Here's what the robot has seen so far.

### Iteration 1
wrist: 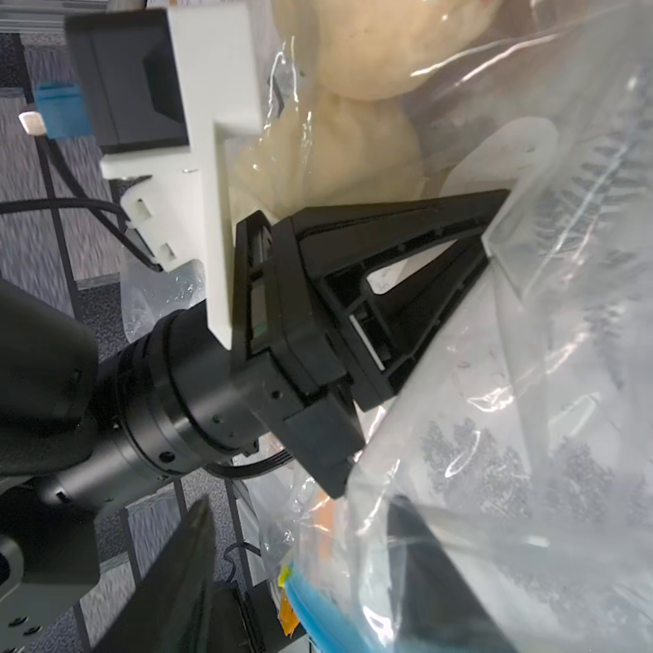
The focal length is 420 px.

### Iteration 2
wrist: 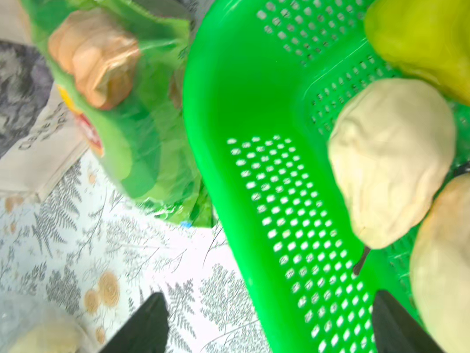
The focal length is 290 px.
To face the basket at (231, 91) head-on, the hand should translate 2 centimeters left and 3 centimeters up.
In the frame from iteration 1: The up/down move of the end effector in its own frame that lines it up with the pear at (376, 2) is 10 centimeters up.
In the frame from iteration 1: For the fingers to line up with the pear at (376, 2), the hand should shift 2 centimeters right.
